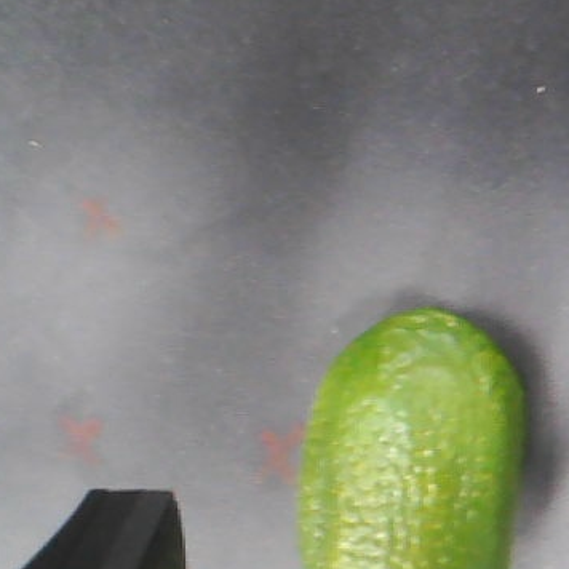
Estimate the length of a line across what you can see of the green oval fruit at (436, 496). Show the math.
Actual size ~ 4.7 cm
Endpoints: (300, 480), (513, 506)
Apparent size = sqrt((513 - 300)**2 + (506 - 480)**2) = 215 px
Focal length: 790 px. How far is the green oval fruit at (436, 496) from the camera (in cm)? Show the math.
Depth = focal length * actual size / apparent size = 790 * 4.7 / 215 = 17.3 cm
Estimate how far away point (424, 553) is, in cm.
16.1
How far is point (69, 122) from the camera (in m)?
0.216
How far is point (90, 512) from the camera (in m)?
0.108
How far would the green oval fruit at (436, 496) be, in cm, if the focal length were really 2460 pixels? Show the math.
Depth = focal length * actual size / apparent size = 2460 * 4.7 / 215 = 53.8 cm
